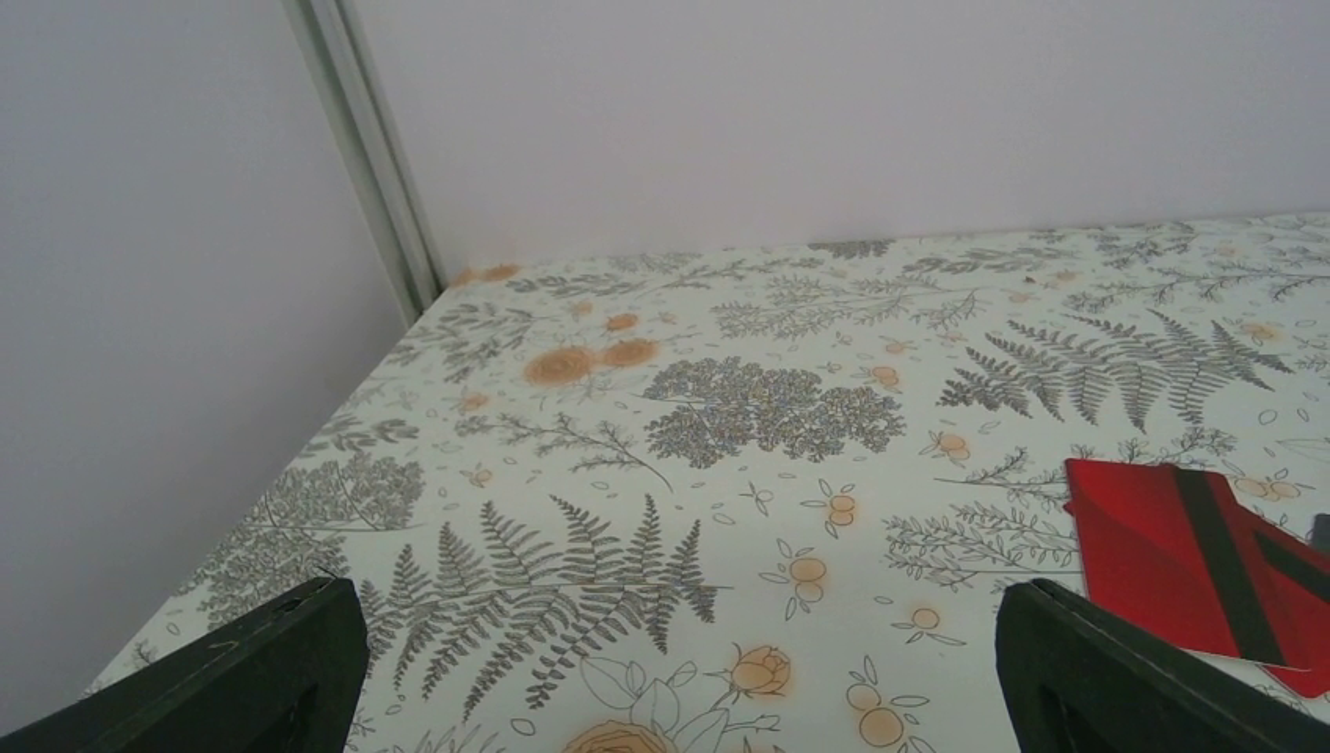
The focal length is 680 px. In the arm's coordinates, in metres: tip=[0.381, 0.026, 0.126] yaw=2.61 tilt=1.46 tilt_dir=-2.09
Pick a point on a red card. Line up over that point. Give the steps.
Red card: at (1199, 571)
Spot straight below the gripper: below the image
Offset right in the image ≈ 0.159 m
Offset up in the image ≈ 0.096 m
Image right, in the arm's axes = (cos(yaw), sin(yaw)) = (cos(2.61), sin(2.61)) = (-0.862, 0.507)
Image up, in the arm's axes = (-sin(yaw), cos(yaw)) = (-0.507, -0.862)
Move = offset right × image right + offset up × image up = 0.159 × (-0.862, 0.507) + 0.096 × (-0.507, -0.862) = (-0.186, -0.002) m
Goal = tip + move = (0.381, 0.026) + (-0.186, -0.002) = (0.195, 0.024) m
Length of the move = √((-0.186)² + (-0.002)²) = 0.186 m
Lined up before moving (within 0.02 m)? 0.186 ≥ 0.02, so no
